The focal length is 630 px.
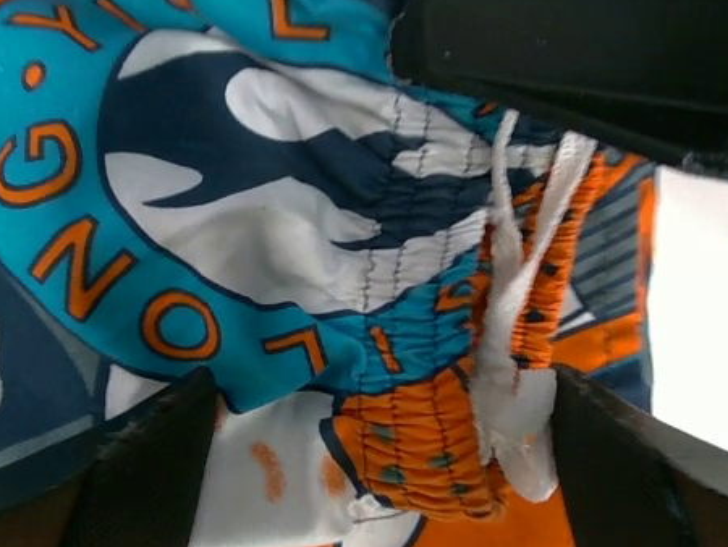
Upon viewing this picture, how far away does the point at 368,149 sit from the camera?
0.15 meters

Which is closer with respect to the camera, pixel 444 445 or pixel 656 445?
pixel 656 445

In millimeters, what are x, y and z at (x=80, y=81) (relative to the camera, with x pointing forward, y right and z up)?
(144, -63, 42)

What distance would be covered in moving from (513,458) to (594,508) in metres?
0.03

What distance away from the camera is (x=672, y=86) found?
101mm

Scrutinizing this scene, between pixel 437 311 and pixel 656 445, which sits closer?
pixel 656 445

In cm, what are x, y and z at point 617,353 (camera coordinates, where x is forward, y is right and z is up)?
(17.2, 7.1, -2.2)

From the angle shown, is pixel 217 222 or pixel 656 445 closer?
pixel 656 445

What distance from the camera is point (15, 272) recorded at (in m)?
0.15

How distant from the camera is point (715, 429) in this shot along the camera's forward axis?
20.0cm

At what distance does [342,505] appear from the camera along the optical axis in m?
0.15

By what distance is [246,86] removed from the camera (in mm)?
148

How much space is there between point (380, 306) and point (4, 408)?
0.09 meters

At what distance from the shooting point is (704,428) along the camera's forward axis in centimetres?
20.0

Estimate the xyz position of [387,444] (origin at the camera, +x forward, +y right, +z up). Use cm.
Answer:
(15.1, 0.6, -4.1)

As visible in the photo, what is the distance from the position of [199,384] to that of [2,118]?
7.5cm

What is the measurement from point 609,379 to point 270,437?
94mm

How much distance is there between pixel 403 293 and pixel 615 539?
0.07m

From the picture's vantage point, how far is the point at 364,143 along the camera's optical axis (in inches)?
6.04

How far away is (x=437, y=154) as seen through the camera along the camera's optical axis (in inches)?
6.01

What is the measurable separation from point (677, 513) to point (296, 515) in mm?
90
